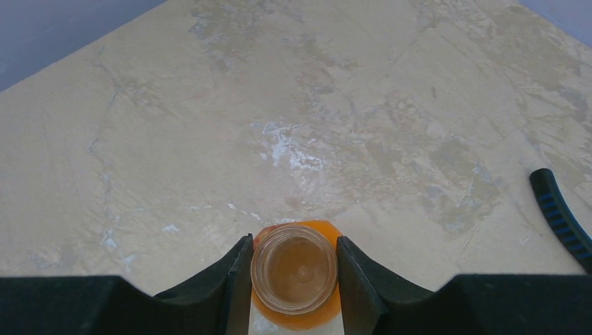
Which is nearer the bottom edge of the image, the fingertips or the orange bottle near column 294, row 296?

The orange bottle near column 294, row 296

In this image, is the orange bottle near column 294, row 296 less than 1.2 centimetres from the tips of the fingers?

No

